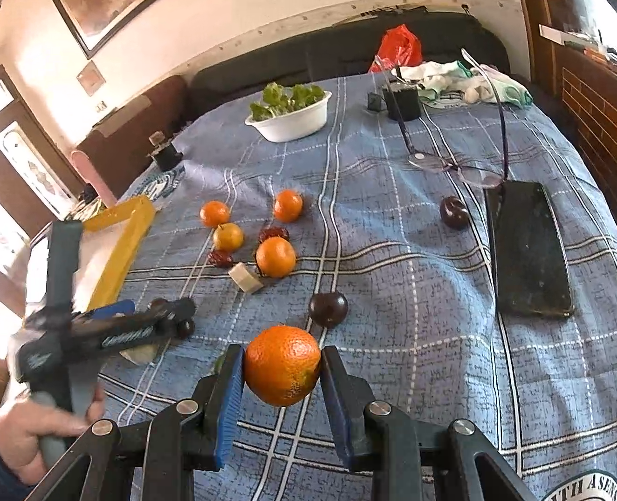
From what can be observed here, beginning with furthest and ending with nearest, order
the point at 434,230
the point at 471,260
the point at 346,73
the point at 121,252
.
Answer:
the point at 346,73 > the point at 121,252 > the point at 434,230 > the point at 471,260

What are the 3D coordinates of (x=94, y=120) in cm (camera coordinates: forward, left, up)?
(201.2, 202.8, 135.4)

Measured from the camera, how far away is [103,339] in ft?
0.478

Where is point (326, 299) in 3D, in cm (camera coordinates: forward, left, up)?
(21.0, -1.4, -3.6)

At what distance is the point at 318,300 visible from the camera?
0.212m

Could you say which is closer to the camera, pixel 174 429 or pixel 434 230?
pixel 174 429

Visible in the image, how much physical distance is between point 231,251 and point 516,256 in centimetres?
28.2

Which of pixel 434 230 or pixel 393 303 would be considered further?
pixel 434 230

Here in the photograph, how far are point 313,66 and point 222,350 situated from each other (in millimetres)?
1563

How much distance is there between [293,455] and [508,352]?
0.163 m

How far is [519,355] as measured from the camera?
148 millimetres

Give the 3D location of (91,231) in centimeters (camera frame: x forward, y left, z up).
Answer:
(47.5, 45.4, 5.2)

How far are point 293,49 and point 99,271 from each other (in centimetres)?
152.5

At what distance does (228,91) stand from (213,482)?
1887 mm

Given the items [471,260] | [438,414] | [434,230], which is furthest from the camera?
[434,230]

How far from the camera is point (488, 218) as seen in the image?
22.9 cm

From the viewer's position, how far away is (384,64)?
938 mm

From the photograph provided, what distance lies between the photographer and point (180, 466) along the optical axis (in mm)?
47

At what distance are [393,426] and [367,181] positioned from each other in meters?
0.287

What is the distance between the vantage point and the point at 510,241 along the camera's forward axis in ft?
0.671

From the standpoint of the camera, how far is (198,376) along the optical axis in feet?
0.697

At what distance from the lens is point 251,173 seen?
38.0 cm

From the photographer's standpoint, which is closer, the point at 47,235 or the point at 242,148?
the point at 47,235
